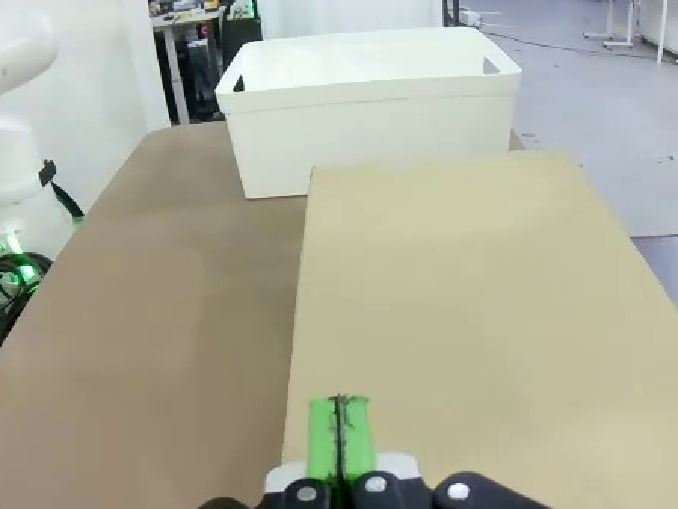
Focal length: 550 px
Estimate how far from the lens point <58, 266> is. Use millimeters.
582 mm
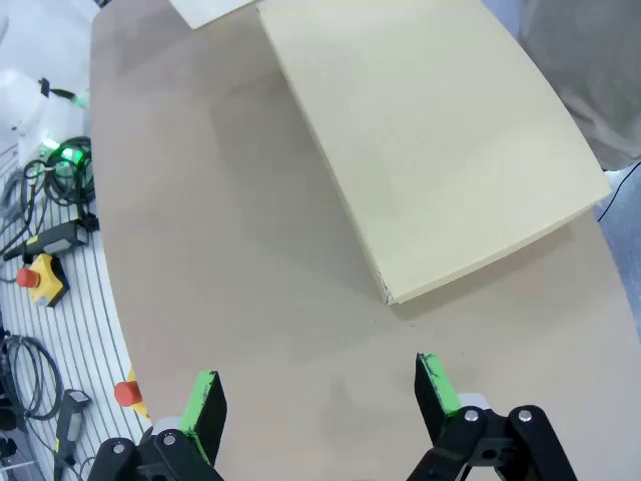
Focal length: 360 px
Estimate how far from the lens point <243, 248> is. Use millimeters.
410 mm
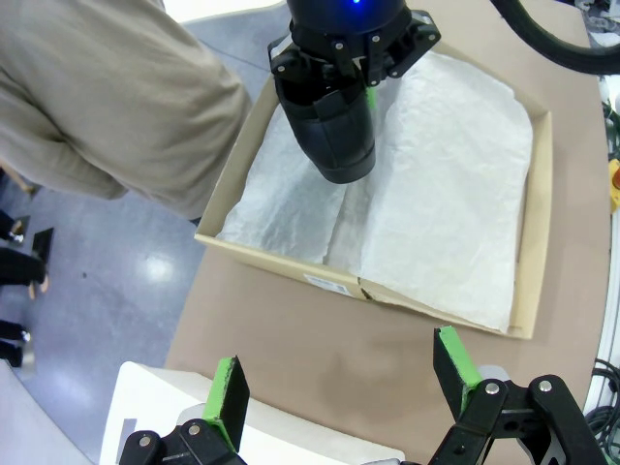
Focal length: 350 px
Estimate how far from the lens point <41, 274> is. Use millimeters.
2064 mm
